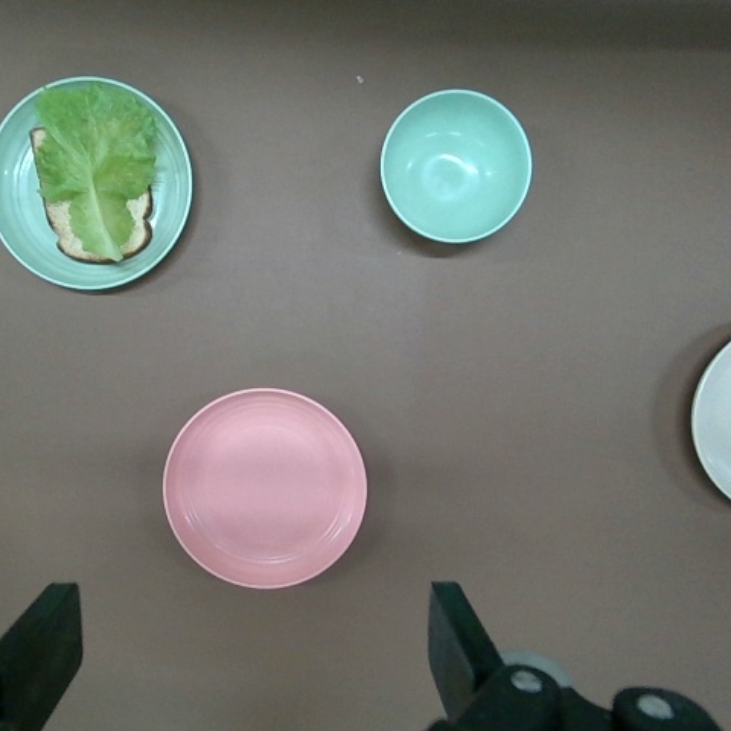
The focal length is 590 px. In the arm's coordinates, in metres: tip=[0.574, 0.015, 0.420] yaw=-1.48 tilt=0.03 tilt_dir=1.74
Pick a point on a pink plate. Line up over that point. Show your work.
Pink plate: pixel (264, 472)
Going straight down, the gripper lands at: (296, 398)
Gap right in the picture ≈ -0.033 m
Gap up in the picture ≈ -0.077 m
Picture right, in the arm's axes = (cos(yaw), sin(yaw)) = (cos(-1.48), sin(-1.48)) = (0.091, -0.996)
Picture up, in the arm's axes = (-sin(yaw), cos(yaw)) = (0.996, 0.091)
Move = gap right · picture right + gap up · picture up = -0.033 · (0.091, -0.996) + (-0.077) · (0.996, 0.091) = (-0.080, 0.026) m
Target = tip + move = (0.574, 0.015) + (-0.080, 0.026) = (0.494, 0.041) m
Distance to move = √((-0.080)² + 0.026²) = 0.084 m
Lined up before the move (within 0.02 m)? 0.084 ≥ 0.02, so no
